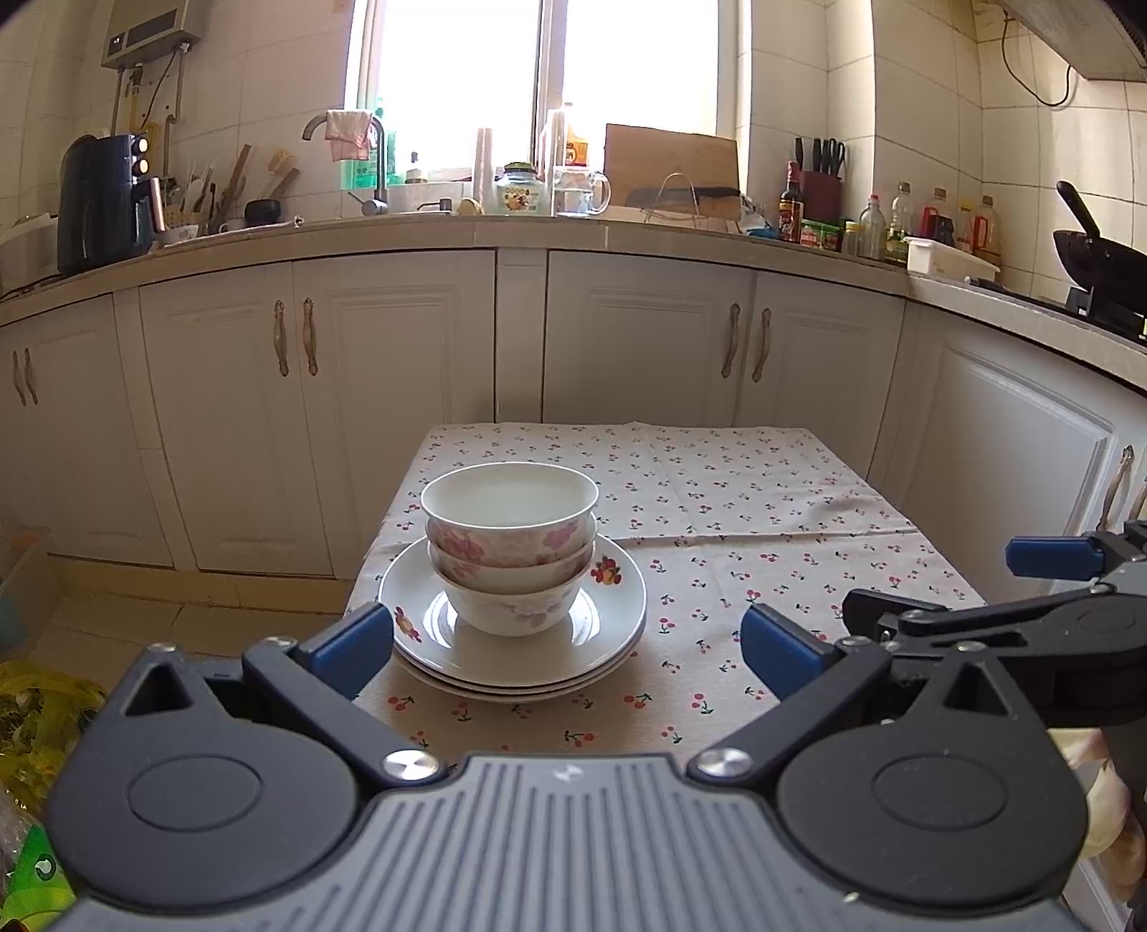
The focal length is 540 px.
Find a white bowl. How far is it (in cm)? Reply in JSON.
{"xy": [500, 581], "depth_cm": 30.1}
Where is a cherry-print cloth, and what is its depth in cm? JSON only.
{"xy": [730, 519], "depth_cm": 53.1}
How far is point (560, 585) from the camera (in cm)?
31.1
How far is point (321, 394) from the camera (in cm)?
92.2
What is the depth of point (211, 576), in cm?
107.0
